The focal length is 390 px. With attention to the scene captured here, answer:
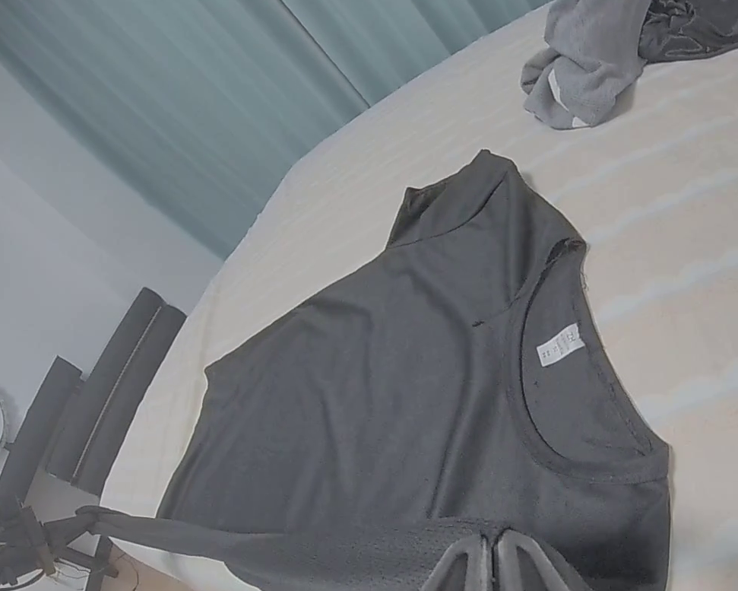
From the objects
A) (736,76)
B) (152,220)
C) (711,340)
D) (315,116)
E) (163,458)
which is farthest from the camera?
(152,220)

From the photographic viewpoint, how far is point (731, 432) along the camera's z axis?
0.12m

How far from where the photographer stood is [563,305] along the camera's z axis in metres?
0.25

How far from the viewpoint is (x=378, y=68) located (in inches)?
59.13

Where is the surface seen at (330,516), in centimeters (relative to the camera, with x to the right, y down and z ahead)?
(-3.8, 17.1, 28.8)

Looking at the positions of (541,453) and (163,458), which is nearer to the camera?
(541,453)

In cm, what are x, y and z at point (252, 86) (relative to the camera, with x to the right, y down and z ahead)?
(-54.5, -90.9, 168.2)

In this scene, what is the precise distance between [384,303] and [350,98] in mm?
1478

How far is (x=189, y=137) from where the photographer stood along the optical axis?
6.560 ft

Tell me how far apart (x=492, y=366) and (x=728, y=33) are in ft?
1.56

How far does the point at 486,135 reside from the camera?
1.721 feet

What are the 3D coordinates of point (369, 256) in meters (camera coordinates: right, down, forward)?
(-0.001, -0.050, 0.523)

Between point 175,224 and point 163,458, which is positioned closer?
point 163,458

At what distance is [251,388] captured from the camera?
1.714 feet

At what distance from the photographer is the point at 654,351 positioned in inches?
7.18

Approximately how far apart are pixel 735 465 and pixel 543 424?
11.1 cm

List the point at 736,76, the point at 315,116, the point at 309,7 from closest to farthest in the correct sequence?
1. the point at 736,76
2. the point at 309,7
3. the point at 315,116

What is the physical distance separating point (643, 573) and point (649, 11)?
579 mm

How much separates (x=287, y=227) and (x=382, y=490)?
78.9 centimetres

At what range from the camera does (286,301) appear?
2.096ft

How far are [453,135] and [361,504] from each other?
55.5cm

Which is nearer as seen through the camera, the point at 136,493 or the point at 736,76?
the point at 736,76

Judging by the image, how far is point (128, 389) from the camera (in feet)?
7.01
